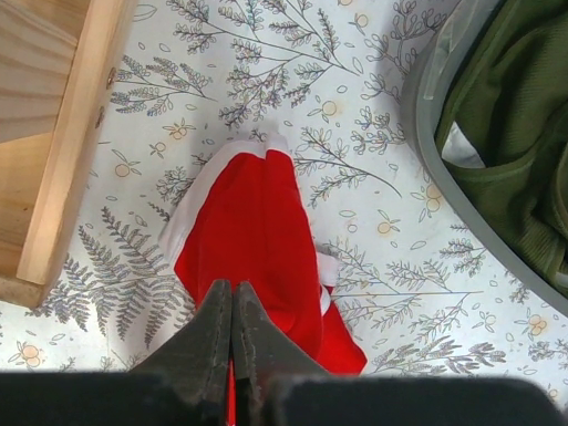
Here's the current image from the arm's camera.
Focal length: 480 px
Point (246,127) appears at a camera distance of 301 mm.
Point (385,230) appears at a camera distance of 338 mm.
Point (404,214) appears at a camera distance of 338 mm.
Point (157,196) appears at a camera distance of 299 mm.
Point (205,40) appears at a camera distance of 284 mm.
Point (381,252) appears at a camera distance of 341 mm.
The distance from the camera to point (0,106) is 150 mm.
